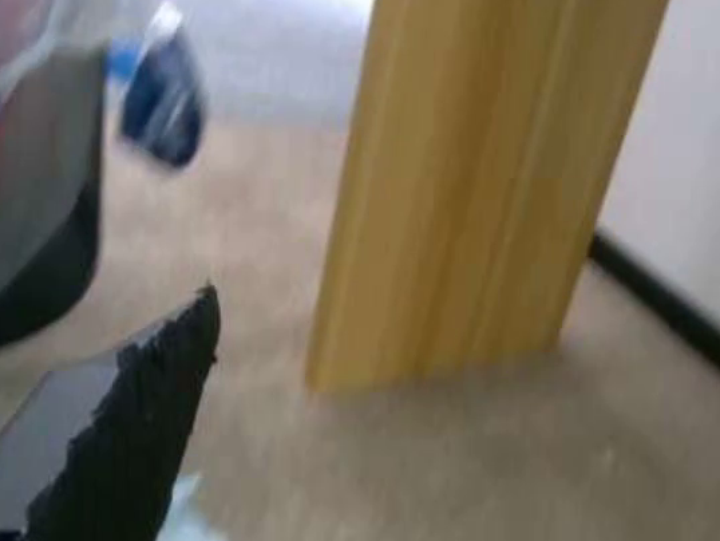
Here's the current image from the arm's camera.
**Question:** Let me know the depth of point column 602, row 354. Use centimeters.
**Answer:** It's 84 centimeters away.

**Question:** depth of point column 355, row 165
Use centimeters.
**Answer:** Close to 57 centimeters.

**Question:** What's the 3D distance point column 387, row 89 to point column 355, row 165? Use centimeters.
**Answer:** Estimated: 6 centimeters.

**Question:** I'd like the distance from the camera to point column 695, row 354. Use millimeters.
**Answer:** Point column 695, row 354 sits about 915 millimeters away.

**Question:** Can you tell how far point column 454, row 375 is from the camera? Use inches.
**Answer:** Around 28 inches.

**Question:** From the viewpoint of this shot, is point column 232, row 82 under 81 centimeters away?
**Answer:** Nope.

